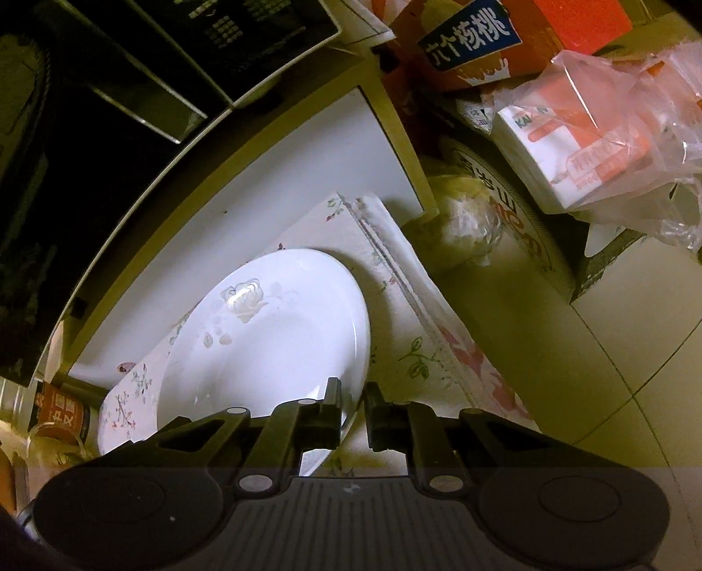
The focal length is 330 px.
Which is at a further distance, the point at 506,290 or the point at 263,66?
the point at 506,290

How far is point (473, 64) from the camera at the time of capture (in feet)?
0.88

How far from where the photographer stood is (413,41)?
0.32 meters

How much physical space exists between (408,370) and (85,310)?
1.085 feet

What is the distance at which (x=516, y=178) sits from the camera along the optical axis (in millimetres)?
322

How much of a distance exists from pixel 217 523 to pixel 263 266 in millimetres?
180

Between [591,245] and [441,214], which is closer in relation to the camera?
[591,245]

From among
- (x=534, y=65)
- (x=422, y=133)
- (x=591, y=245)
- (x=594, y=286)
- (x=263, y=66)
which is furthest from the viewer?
(x=422, y=133)

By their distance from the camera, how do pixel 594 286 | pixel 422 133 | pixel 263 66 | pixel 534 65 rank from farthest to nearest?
pixel 422 133 > pixel 594 286 > pixel 534 65 > pixel 263 66

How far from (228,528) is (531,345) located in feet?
1.55

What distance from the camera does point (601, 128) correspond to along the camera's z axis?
153 millimetres

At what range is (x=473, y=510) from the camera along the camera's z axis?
4.6 cm

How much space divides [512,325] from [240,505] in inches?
18.68

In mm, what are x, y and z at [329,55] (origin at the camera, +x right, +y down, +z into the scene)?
(-19, -205, 203)

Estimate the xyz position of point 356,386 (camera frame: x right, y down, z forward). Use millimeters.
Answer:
(1, 34, 143)

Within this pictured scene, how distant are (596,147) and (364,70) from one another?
0.18 metres

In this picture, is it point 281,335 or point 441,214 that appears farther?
point 441,214

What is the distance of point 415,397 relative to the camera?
0.523 feet

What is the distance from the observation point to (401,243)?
21.4 centimetres

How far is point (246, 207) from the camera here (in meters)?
0.25

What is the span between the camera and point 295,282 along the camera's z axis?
195mm

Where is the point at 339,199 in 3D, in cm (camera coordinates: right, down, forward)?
(-1.0, -8.4, 23.7)

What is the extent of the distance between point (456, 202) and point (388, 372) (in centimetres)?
33.6
